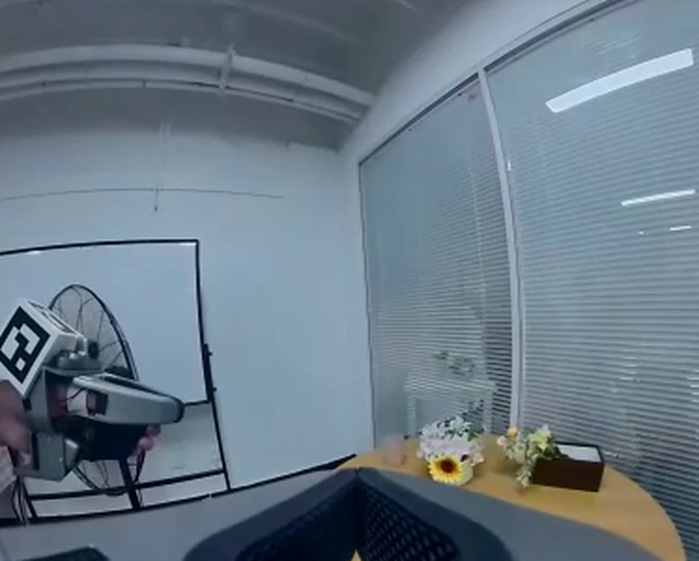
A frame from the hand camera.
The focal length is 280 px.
Taking depth into account, what's the distance between the surface at x=627, y=361 and the surface at x=176, y=178? About 2.6 meters.
am i right that the surface at x=249, y=214 is further from camera than the surface at x=567, y=489
(Y/N) Y.
Next: the surface at x=283, y=229 or the surface at x=627, y=361, which is closer to the camera? The nearer one is the surface at x=627, y=361.
Estimate the camera's range to the surface at x=176, y=178. Its depth is about 1.8 meters.
camera to the surface at x=221, y=199 distance pls It's 2.0 meters away.
